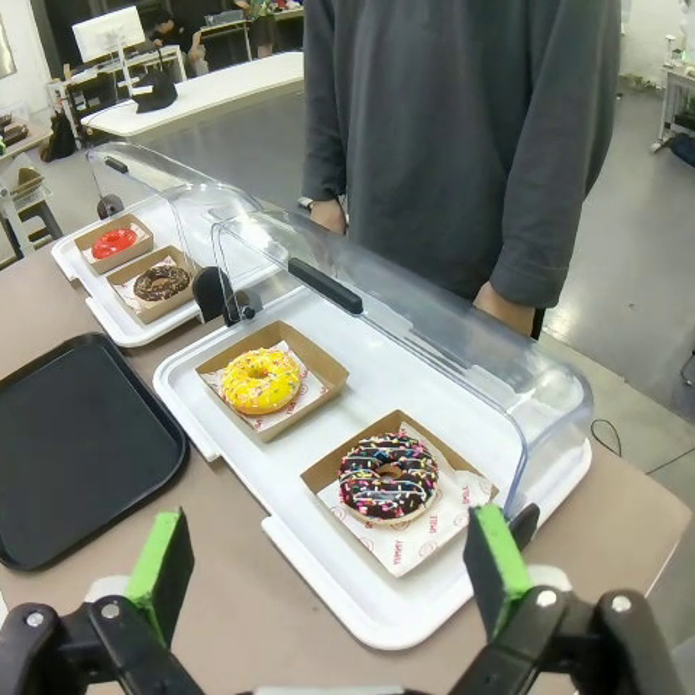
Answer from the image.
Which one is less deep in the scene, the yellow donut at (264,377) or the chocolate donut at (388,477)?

Looks like the chocolate donut.

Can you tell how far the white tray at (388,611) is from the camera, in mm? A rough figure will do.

401 millimeters or so.

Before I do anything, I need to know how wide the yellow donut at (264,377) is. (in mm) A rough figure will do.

Somewhere near 85 millimeters.

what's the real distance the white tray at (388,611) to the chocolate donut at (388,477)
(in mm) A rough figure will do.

Straight line: 124 millimeters.

